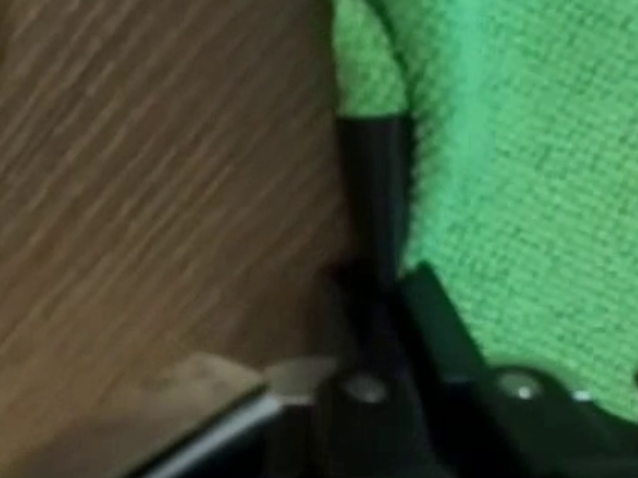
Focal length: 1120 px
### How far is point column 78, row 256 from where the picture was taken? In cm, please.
It's about 18.6 centimetres away.

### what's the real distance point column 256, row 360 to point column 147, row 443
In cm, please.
It comes to 7.9 centimetres.

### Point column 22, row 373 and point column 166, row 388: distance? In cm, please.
~7.4 centimetres

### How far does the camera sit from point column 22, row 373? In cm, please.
The depth is 19.0 centimetres.

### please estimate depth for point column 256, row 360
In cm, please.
Roughly 19.3 centimetres from the viewpoint.

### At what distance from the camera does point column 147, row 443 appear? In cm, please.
Approximately 11.4 centimetres.

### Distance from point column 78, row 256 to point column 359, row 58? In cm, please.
Somewhere around 5.8 centimetres.

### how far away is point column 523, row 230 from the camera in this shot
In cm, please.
About 18.4 centimetres from the camera.

